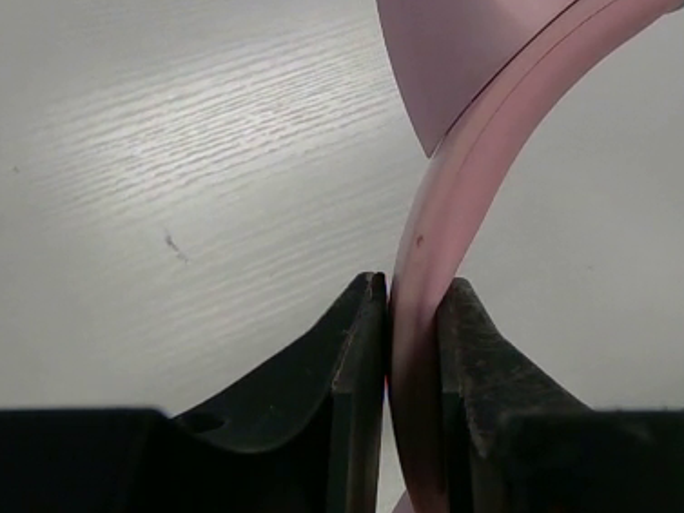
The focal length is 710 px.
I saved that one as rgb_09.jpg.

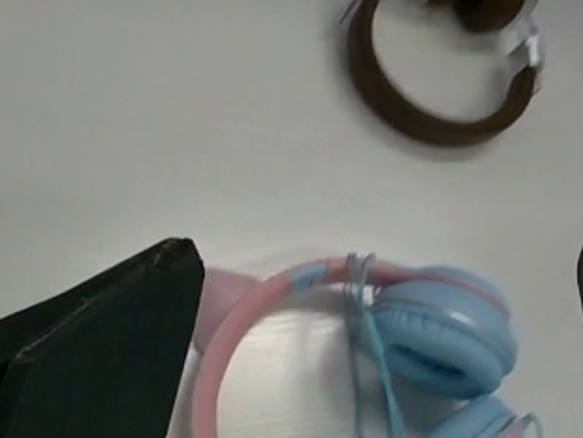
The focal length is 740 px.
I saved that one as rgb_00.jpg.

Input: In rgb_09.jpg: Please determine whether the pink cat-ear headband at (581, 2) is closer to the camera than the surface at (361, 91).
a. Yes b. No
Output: a.
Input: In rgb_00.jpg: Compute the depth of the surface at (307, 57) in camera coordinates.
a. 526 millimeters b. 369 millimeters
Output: a.
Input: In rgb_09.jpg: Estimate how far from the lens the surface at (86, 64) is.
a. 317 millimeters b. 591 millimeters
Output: a.
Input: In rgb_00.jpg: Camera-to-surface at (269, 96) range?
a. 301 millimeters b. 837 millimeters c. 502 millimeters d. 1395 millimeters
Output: c.
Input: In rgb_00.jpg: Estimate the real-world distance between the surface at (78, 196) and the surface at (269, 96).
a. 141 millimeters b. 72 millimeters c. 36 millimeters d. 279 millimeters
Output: a.
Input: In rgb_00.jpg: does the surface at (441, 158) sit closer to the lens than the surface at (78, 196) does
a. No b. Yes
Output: a.
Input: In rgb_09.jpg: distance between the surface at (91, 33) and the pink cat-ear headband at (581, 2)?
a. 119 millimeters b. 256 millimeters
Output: b.
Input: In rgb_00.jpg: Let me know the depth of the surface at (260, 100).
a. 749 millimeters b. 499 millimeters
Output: b.
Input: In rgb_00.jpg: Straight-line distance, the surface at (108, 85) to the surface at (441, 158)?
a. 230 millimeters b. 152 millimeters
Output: a.
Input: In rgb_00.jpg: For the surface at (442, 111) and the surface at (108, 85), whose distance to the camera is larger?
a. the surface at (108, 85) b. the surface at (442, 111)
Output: b.
